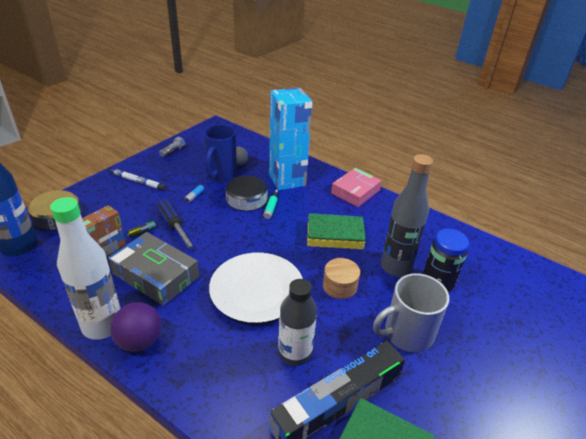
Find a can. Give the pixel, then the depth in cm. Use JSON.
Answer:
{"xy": [246, 192], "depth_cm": 97.9}

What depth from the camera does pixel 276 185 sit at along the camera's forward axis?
1.053m

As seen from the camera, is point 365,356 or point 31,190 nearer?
point 365,356

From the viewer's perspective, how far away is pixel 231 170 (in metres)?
1.055

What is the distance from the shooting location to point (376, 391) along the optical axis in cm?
67.7

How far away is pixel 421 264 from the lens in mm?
890

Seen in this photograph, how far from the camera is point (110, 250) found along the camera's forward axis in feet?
2.783

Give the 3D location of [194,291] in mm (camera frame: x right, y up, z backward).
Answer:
(-164, -121, -817)

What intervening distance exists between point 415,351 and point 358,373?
0.130 metres

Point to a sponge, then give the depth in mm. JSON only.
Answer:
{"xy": [336, 231], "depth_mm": 913}

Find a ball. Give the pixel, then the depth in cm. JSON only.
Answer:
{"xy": [135, 327], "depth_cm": 68.2}

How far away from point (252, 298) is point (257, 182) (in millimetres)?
292

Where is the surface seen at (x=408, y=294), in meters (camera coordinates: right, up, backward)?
(0.187, -0.122, -0.768)

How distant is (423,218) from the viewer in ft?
2.565

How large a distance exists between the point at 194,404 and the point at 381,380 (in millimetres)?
257

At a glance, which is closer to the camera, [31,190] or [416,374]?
[416,374]

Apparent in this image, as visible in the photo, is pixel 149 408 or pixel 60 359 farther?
pixel 60 359

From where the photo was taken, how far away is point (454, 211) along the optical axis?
2.101m

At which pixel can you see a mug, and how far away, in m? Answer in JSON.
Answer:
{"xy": [412, 322], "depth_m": 0.698}

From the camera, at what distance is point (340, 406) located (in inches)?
24.80

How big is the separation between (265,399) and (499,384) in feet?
1.133
